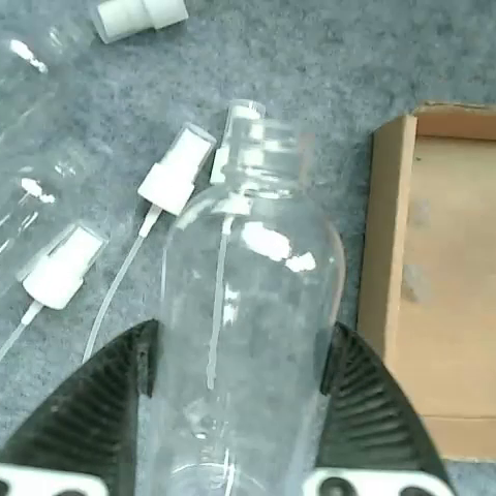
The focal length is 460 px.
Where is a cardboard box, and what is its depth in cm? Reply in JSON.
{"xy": [458, 206], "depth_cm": 23.9}
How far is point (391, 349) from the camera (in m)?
0.202
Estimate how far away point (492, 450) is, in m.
0.219
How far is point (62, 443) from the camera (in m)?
0.082
